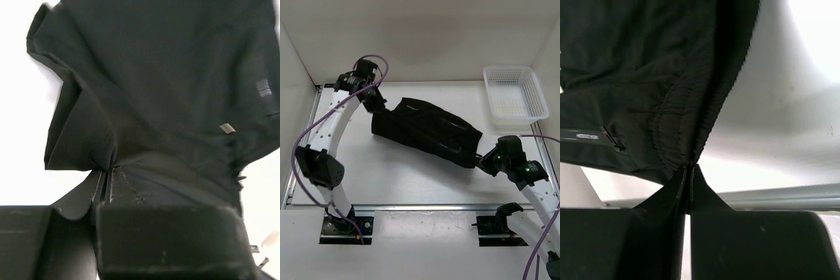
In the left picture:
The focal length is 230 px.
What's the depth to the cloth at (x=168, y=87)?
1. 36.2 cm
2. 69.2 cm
1
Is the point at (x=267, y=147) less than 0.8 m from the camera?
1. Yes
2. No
1
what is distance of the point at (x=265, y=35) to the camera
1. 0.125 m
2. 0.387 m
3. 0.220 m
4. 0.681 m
2
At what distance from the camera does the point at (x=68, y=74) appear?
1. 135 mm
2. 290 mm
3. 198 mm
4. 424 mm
2
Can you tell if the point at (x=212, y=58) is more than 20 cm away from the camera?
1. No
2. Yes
2
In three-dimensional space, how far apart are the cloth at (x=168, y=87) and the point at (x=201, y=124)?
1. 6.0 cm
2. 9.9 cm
2
